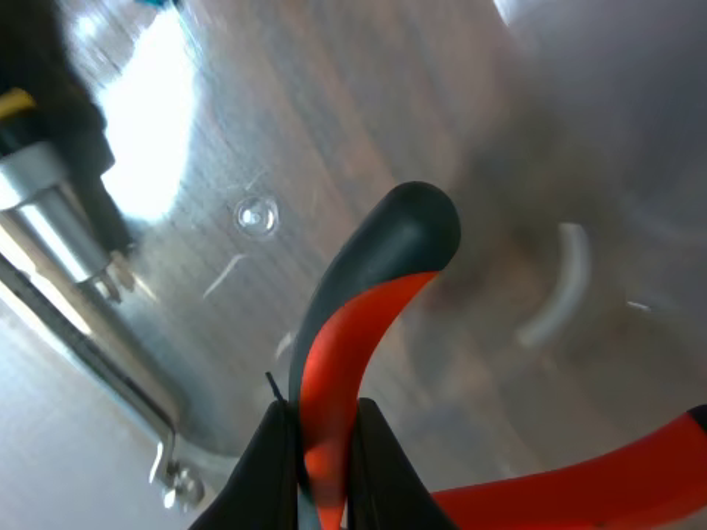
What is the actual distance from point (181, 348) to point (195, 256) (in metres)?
0.033

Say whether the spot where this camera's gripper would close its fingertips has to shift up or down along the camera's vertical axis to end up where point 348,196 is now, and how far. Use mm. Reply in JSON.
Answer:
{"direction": "up", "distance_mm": 54}

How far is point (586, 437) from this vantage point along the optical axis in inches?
6.92

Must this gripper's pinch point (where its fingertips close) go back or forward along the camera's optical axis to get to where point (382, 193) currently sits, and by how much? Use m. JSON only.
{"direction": "forward", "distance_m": 0.042}

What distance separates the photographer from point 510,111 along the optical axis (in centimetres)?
12.9

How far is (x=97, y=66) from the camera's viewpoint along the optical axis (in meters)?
0.119

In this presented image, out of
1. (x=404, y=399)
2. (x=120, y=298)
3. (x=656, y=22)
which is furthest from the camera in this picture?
(x=404, y=399)

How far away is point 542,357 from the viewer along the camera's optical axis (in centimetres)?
16.1

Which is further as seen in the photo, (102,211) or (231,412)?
(231,412)

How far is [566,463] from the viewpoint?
0.180 m

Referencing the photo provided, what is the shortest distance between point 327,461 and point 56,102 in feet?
0.376

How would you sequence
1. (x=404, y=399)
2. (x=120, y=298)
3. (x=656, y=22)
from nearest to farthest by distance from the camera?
(x=656, y=22)
(x=120, y=298)
(x=404, y=399)

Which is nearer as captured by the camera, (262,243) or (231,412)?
(262,243)

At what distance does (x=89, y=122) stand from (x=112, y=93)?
0.035ft

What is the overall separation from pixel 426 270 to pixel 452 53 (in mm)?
76

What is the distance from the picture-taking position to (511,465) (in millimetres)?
179

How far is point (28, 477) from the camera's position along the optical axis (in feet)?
0.567

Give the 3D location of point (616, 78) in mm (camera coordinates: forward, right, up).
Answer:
(128, 68, 48)

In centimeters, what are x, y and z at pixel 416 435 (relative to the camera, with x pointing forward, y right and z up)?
(17.2, 2.2, -6.0)

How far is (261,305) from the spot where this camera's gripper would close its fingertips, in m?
0.061

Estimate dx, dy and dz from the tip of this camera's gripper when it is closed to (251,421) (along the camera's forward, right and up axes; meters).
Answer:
(0.071, -0.028, -0.021)

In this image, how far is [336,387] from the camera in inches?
3.17

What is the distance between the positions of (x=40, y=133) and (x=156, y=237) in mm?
40

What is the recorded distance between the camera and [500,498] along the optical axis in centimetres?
9.6

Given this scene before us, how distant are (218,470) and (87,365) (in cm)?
6.1

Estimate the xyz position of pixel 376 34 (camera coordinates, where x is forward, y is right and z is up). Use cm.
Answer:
(12.0, 0.6, 5.8)
